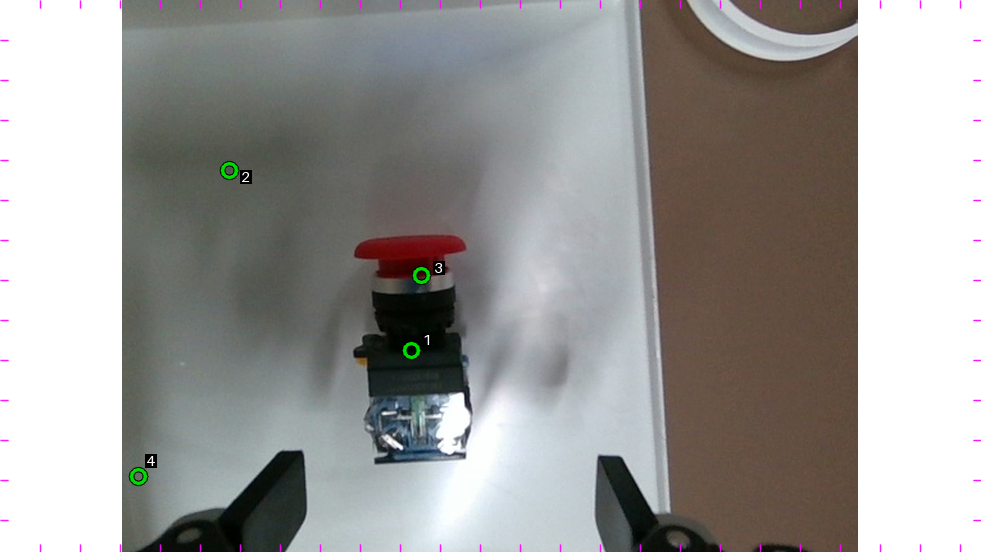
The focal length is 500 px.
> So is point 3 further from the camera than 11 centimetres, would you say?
Yes.
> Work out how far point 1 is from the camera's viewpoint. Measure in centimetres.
17 centimetres.
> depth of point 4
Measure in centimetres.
19 centimetres.
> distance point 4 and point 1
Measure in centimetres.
13 centimetres.
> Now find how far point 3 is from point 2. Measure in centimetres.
9 centimetres.
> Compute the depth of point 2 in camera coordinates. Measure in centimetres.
19 centimetres.
